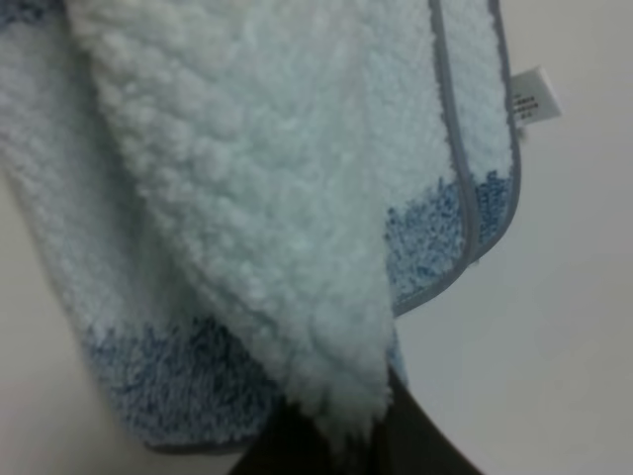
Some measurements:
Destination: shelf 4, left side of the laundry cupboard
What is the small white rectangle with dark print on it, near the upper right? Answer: It is a sewn-in label.
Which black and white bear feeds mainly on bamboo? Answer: The giant panda
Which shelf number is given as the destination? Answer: The destination is shelf 4.
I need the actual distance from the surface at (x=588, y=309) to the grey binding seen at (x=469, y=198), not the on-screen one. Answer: 10.3 cm
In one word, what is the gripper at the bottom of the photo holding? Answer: Towel
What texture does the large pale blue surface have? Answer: It has a fluffy, nubby texture.
